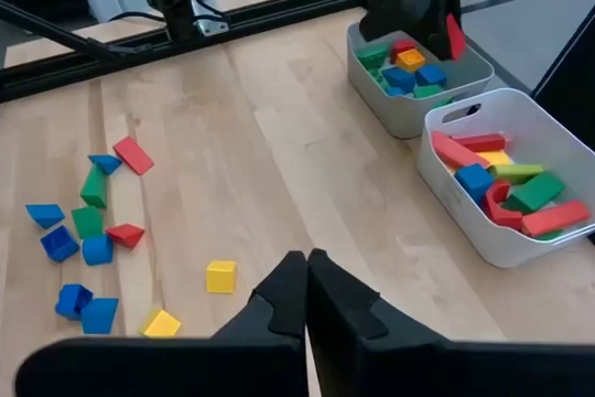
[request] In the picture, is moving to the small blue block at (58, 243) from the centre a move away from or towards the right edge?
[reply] away from
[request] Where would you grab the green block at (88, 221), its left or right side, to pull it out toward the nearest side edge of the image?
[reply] left
